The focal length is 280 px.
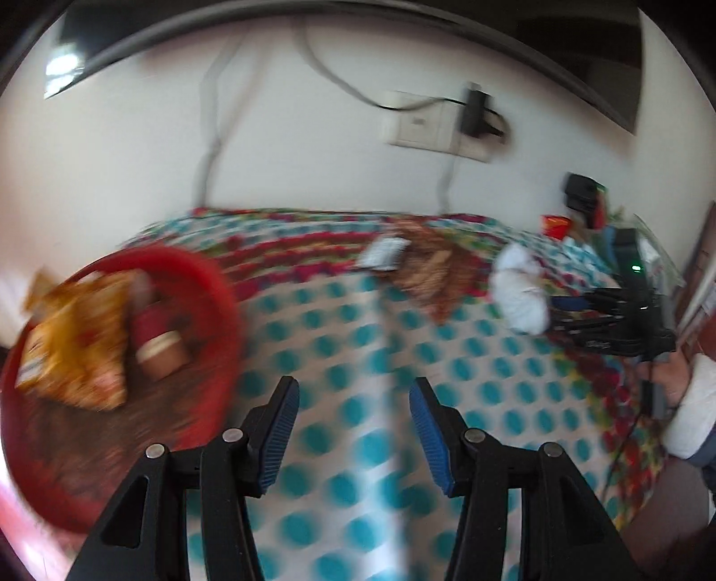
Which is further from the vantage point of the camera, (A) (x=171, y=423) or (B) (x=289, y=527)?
(A) (x=171, y=423)

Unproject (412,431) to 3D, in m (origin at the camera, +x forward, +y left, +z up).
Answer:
(0.184, -0.044, -0.090)

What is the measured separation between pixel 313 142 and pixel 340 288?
0.763ft

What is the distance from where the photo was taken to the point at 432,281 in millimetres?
265

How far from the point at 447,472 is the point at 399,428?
129 millimetres

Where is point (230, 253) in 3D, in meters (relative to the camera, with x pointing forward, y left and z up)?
(0.321, 0.156, 0.071)

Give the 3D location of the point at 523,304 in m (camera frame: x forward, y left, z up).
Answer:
(0.240, -0.172, 0.004)

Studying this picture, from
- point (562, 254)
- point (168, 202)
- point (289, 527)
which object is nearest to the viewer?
point (289, 527)

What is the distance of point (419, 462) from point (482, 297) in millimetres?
211

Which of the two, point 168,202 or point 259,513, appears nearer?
point 259,513

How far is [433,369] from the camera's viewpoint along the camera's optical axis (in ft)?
0.742

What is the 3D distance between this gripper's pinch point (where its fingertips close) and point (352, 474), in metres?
0.079

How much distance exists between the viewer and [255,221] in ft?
1.252

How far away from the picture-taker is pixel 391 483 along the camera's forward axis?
142mm

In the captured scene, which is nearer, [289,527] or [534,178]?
[289,527]

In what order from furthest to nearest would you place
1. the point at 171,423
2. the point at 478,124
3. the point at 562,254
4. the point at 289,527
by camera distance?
the point at 562,254 > the point at 478,124 > the point at 171,423 > the point at 289,527

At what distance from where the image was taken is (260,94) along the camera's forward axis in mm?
281

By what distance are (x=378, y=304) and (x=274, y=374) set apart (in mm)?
118

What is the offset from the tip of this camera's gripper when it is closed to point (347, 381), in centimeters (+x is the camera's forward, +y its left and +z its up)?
(7.8, 0.4, -2.2)

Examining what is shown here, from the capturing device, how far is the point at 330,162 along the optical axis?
372 mm

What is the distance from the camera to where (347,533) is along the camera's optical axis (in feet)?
0.418

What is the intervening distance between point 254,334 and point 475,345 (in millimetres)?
209

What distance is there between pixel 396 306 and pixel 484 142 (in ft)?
1.057

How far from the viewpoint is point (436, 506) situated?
14.3 cm

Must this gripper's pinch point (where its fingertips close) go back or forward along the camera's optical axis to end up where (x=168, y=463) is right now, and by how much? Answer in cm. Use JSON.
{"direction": "back", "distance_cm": 7.2}

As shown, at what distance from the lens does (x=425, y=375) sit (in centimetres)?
22.1

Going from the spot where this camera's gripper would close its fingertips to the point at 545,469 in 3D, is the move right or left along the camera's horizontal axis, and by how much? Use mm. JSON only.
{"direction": "right", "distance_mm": 54}
